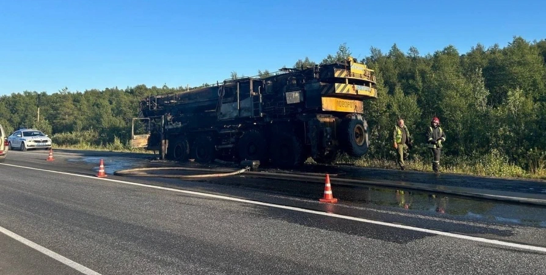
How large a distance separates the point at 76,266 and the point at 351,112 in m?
10.1

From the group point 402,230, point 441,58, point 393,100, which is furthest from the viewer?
point 441,58

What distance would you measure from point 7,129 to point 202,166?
66.1 metres

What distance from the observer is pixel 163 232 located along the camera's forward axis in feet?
17.3

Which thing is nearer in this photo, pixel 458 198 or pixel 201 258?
pixel 201 258

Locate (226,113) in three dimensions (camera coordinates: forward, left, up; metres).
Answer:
(14.79, 1.74, 0.88)

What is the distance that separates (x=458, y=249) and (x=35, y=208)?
22.4 feet

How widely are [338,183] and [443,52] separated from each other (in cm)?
6354

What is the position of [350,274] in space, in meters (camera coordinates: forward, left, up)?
(3.64, -0.71, -1.26)

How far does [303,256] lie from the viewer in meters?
4.16

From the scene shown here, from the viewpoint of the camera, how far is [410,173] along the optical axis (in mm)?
10594

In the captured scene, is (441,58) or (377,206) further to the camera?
(441,58)

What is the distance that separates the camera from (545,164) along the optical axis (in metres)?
12.2

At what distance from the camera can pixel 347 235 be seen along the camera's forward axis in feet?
16.0

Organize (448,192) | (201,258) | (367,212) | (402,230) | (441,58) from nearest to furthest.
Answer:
(201,258), (402,230), (367,212), (448,192), (441,58)

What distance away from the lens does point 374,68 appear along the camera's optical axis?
26594 mm

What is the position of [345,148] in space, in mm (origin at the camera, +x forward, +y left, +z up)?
(12266, -2253, -330)

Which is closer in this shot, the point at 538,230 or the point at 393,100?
the point at 538,230

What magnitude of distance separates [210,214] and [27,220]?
2842 mm

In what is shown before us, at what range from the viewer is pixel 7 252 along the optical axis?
4.72 m

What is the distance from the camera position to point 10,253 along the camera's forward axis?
4.66 meters

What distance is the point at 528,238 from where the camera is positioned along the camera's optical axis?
454cm

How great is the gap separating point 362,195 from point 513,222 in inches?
107
